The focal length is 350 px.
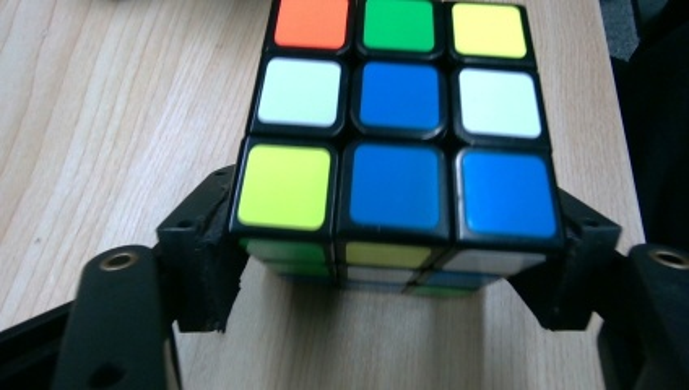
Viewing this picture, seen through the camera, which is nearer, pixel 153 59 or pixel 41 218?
pixel 41 218

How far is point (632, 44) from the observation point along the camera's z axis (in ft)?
3.470

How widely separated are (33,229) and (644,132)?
0.787ft

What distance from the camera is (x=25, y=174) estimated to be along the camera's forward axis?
12.4 centimetres

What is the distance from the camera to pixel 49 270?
11.1cm

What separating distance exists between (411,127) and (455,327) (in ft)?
0.232

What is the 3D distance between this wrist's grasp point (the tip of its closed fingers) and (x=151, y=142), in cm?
8.5

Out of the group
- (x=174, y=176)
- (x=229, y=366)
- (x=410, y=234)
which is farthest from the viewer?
(x=174, y=176)

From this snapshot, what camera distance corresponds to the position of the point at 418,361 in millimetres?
100

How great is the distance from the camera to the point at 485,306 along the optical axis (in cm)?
10.6

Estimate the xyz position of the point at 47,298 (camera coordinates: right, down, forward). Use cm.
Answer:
(-9.2, 3.2, 10.8)

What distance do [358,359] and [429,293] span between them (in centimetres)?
2.8

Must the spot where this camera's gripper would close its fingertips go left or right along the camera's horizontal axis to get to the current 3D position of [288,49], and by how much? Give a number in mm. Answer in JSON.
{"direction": "left", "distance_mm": 20}

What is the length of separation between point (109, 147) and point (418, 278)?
4.70 inches

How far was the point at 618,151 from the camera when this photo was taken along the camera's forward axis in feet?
0.416

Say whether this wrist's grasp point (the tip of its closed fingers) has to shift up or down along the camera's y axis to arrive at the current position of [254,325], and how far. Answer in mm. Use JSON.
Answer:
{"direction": "down", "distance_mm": 37}

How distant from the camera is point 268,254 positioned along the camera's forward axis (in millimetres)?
64

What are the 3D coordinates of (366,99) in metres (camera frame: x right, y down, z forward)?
(0.004, -0.017, 0.062)

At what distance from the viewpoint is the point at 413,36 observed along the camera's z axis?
0.066 meters

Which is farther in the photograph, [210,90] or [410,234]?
[210,90]

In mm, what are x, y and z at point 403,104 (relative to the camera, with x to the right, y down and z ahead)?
(10, -16, 61)

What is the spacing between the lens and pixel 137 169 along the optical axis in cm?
12.4

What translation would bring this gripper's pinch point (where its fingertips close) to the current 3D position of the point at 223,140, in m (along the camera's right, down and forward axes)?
(-0.054, -0.022, 0.017)

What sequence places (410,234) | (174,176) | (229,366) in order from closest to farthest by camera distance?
1. (410,234)
2. (229,366)
3. (174,176)

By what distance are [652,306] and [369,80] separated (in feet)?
0.181
